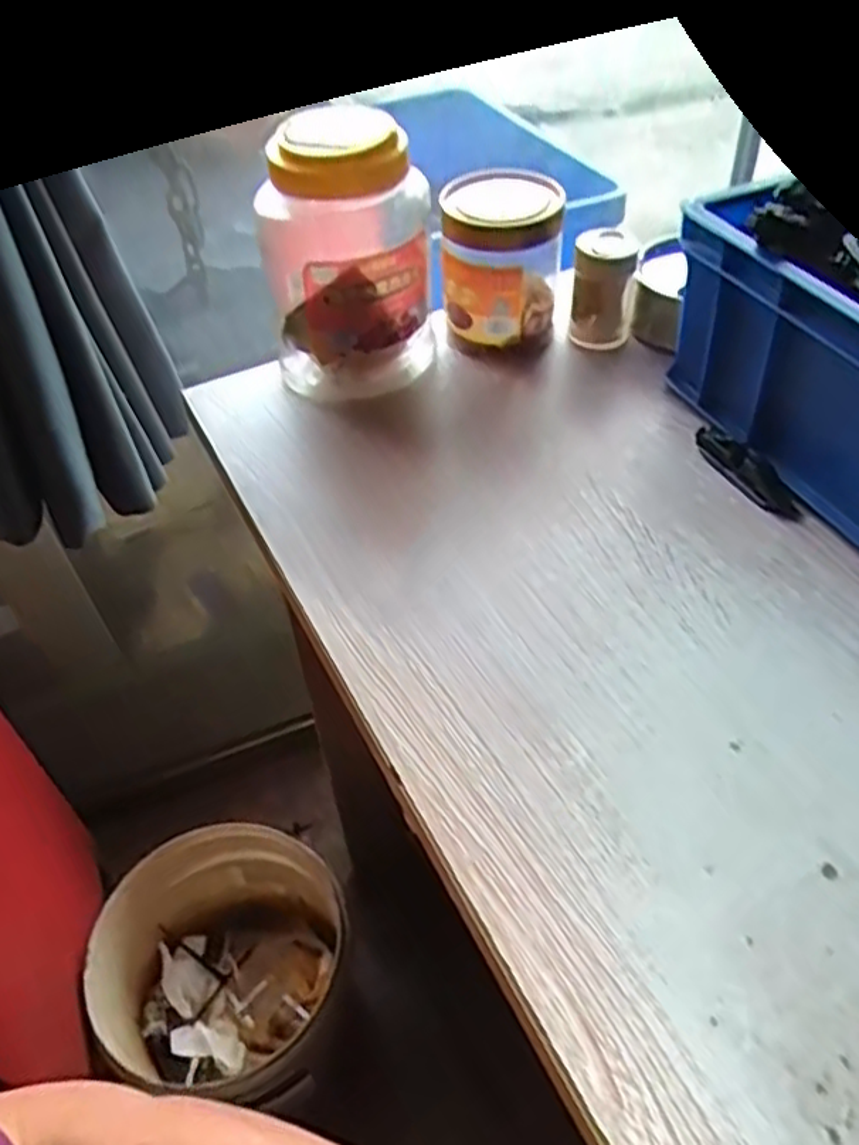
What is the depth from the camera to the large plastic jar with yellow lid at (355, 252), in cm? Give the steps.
Opposite edges: (330, 104), (370, 398)
True size parallel to the image plane: about 20.6 cm
Size in the image = sqrt((370 - 330)^2 + (398 - 104)^2) = 297 px
Focal length: about 840 px
Distance = focal length * true size / size in the image = 840 * 20.6 / 297 = 58.3 cm
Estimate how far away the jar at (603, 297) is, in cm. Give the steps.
Opposite edges: (608, 228), (599, 351)
True size parallel to the image plane: about 9.1 cm
Size in the image = sqrt((608 - 599)^2 + (351 - 228)^2) = 123 px
Distance = focal length * true size / size in the image = 840 * 9.1 / 123 = 62.1 cm
